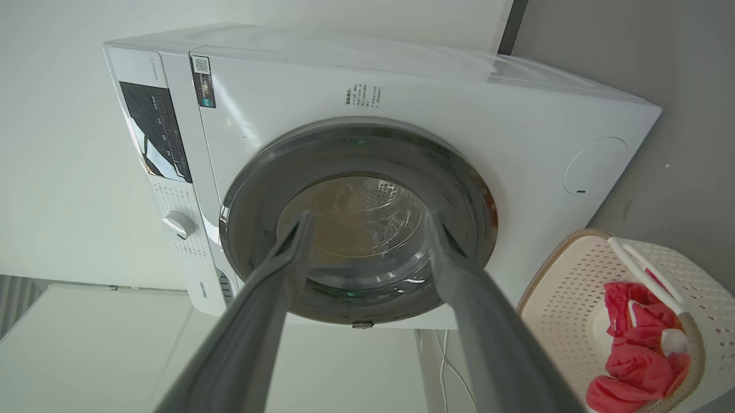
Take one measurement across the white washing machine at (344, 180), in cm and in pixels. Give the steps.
Physical size ~ 81.6 cm
Opposite edges: (141, 162), (600, 204)
Size in pixels = sqrt((600 - 141)**2 + (204 - 162)**2) = 461 px
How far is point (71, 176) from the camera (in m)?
1.10
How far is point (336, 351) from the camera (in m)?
1.37
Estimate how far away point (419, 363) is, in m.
1.38
